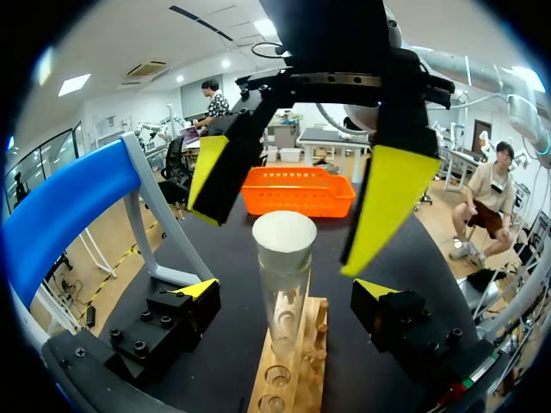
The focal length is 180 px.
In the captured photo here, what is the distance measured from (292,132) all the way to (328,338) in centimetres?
381.4

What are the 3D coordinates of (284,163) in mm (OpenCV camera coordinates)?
(8, -987, 3415)

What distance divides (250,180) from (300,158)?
11.233 feet

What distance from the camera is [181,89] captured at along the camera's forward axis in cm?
434.1

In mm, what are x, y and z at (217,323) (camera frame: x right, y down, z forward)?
(-101, 164, 227)

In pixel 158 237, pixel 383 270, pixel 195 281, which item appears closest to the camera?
pixel 195 281

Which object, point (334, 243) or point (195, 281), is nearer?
point (195, 281)

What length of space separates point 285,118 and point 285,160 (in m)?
0.985

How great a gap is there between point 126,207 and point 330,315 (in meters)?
0.352

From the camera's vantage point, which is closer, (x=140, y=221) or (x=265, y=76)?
(x=265, y=76)

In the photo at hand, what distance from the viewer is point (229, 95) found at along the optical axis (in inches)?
175.40

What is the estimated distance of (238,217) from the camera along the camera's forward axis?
478 mm

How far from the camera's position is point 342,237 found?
0.395 m

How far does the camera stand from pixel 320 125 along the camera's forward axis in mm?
3346

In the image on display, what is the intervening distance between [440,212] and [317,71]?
281.6 centimetres

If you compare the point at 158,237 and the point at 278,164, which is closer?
the point at 158,237

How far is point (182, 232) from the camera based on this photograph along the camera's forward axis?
9.05 inches

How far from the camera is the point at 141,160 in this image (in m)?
0.168

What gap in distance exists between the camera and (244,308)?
25.5cm

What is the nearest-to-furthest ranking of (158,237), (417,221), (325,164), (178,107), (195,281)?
(195,281) < (417,221) < (158,237) < (325,164) < (178,107)

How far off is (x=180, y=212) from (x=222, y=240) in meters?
1.552

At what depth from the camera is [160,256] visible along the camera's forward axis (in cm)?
34.5

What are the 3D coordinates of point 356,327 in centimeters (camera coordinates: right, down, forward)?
(10.6, 16.4, 21.6)
